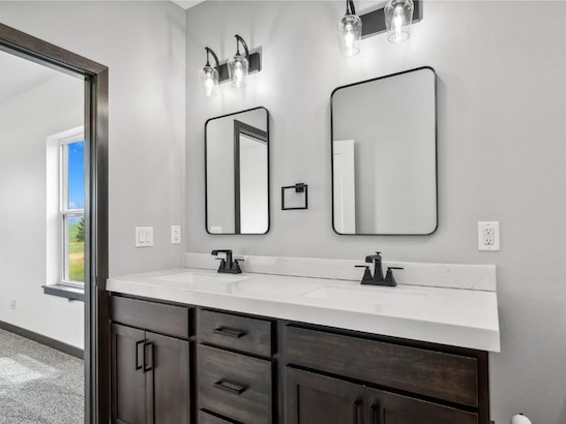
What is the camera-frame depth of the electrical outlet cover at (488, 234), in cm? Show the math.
Edge pixels: (488, 221), (488, 251)
Real size across the view: about 12.6 cm
Size in the image = 251 - 221 = 30 px
Focal length: about 350 px
Depth = focal length * real size / size in the image = 350 * 12.6 / 30 = 147.0 cm
